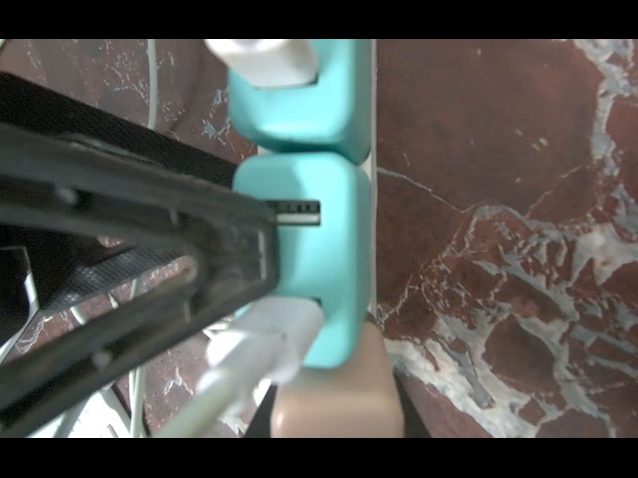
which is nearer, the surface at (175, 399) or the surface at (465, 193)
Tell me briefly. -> The surface at (465, 193) is closer.
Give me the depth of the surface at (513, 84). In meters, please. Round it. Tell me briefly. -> Estimated at 0.11 m.
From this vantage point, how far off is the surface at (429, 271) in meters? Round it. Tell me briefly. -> Close to 0.12 m.
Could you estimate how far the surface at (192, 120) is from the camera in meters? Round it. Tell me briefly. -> I'd estimate 0.15 m.
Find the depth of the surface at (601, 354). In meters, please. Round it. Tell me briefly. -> Somewhere near 0.11 m.
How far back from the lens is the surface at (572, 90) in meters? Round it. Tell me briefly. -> Depth: 0.10 m.
